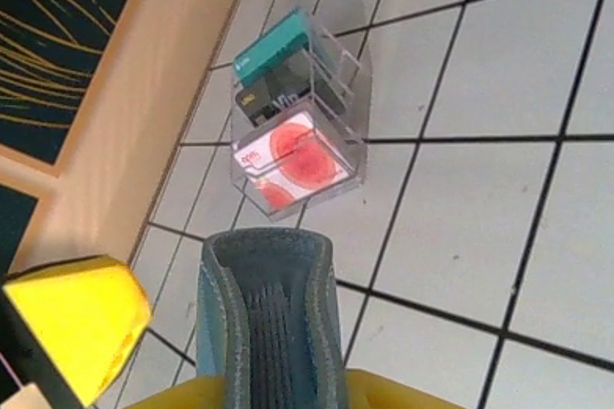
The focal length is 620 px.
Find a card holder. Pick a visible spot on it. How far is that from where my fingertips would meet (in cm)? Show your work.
Where the fingertips would meet: pixel (280, 407), depth ≈ 9.3 cm
Card holder: pixel (264, 313), depth ≈ 9.4 cm
Forward = object depth - fingertip depth = 9.4 - 9.3 = 0.1 cm
Right of the fingertips ≈ -0.2 cm
Down from the fingertips ≈ -1.4 cm
Total distance = sqrt(forward^2 + right^2 + down^2) = sqrt(0.1^2 + (-0.2)^2 + (-1.4)^2) = 1.4 cm
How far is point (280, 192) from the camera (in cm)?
47.0
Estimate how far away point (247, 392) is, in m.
0.08
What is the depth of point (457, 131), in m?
0.37
